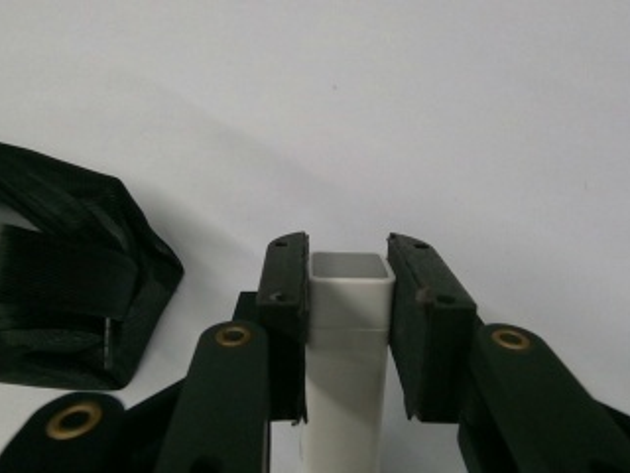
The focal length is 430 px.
Prompt: The point at x=471, y=182 is how far from the camera (cm)? A rough figure will do. Just the number.
Response: 18

Prompt: What's the extra depth of the point at x=467, y=81 beyond the point at x=254, y=269 (cm)? A rough figure will do. Just the number.
Response: 3

Prompt: Is the point at x=335, y=188 nearer the camera than the point at x=353, y=377, or is it the reverse?
Response: point at x=353, y=377

Prompt: Please estimate how far the point at x=335, y=188 lies from the point at x=621, y=231. In cm, please. A rough figure will do. Just the number.
Response: 11

Prompt: Estimate depth: the point at x=97, y=239. In cm, please. A rough figure will do. Just the number.
Response: 13

Prompt: Estimate depth: the point at x=621, y=231. In cm, please. A rough figure will do. Just the number.
Response: 17

Prompt: Work out how far the point at x=254, y=269 is from the point at x=467, y=81. In cm, please. A rough figure will do. Just the number.
Response: 14

Prompt: Tell me the distance between the point at x=353, y=377 and the point at x=97, y=239. In cm, please. A rough figure will do. Just the number.
Response: 9

